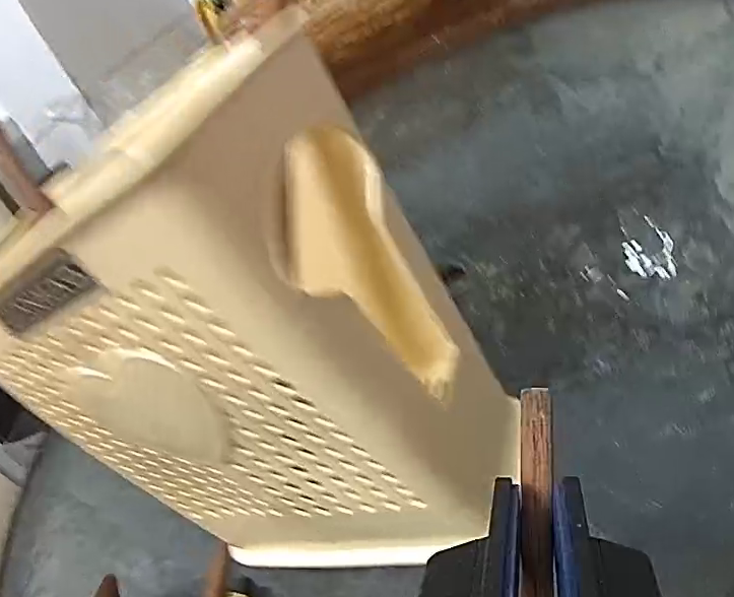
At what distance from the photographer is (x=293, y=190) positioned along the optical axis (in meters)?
0.131

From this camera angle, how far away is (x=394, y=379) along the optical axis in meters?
0.152

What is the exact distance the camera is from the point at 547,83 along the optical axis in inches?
16.65

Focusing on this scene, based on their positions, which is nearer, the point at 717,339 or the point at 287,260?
the point at 287,260

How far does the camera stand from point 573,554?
89mm

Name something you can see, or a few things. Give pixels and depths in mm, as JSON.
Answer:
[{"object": "wooden chopstick", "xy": [535, 472], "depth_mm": 118}]

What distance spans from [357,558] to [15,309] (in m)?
0.137

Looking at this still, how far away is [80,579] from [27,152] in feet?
2.753

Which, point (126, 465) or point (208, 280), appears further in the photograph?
point (126, 465)

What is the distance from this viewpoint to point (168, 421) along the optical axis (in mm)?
163

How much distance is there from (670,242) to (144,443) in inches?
8.40

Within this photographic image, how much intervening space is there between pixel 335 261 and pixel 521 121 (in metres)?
0.298

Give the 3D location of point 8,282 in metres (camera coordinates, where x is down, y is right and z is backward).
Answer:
(-0.005, -0.089, -0.135)

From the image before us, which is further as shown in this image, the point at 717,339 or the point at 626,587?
the point at 717,339

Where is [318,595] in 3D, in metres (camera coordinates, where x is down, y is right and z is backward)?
(0.106, -0.022, -0.210)

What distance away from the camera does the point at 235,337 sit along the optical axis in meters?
0.127

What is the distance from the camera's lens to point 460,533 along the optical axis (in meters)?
0.181

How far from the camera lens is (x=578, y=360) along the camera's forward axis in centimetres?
22.1
